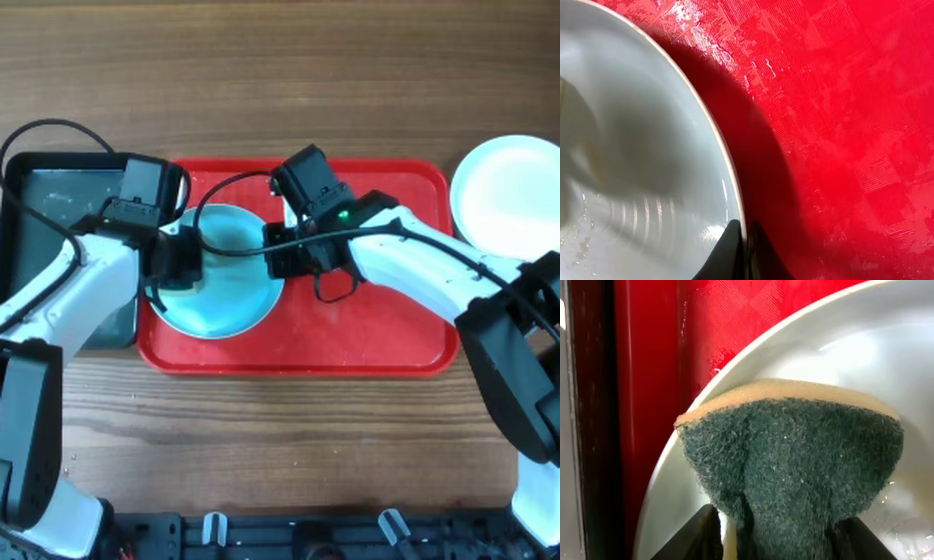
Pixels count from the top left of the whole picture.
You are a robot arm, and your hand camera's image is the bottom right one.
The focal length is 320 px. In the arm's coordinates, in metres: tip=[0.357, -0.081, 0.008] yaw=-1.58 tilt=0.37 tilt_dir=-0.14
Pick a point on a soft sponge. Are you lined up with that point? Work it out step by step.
Soft sponge: pixel (791, 457)
Spot straight below the gripper: (772, 521)
Gap right in the picture: about 0.004 m
Gap up in the picture: about 0.022 m
Picture right, in the arm's axes = (cos(yaw), sin(yaw)) = (cos(-1.58), sin(-1.58)) = (-0.009, -1.000)
Picture up, in the arm's axes = (-sin(yaw), cos(yaw)) = (1.000, -0.009)
Move = gap right * picture right + gap up * picture up = 0.004 * (-0.009, -1.000) + 0.022 * (1.000, -0.009) = (0.022, -0.004) m
Goal = tip + move = (0.357, -0.081) + (0.022, -0.004) = (0.379, -0.085) m
Length of the move = sqrt(0.022^2 + (-0.004)^2) = 0.022 m
Lined up (within 0.02 m)? 0.022 >= 0.02, so no
